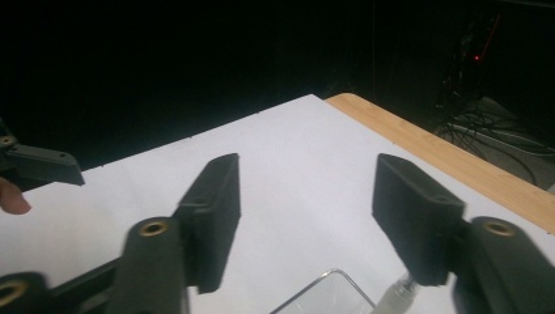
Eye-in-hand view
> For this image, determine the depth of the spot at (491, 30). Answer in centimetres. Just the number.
162.5
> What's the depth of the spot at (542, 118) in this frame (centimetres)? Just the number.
152.7
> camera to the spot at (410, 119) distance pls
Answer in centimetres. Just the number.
166.7
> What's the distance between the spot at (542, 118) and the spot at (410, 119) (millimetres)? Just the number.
666
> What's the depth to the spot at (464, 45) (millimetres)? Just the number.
1612
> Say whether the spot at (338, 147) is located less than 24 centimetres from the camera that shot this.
no
